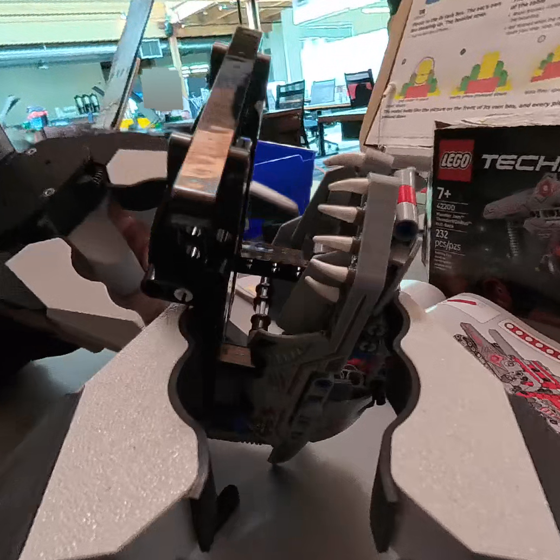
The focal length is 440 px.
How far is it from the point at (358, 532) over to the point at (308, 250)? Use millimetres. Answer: Around 131 millimetres.
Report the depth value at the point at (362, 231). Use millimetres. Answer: Roughly 115 millimetres.
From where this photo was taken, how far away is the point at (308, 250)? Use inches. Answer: Maybe 5.6 inches.
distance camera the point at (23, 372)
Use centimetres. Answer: Approximately 36.3 centimetres.
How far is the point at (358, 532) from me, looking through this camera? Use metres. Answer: 0.181 metres, roughly.
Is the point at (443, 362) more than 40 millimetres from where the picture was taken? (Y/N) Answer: Y.
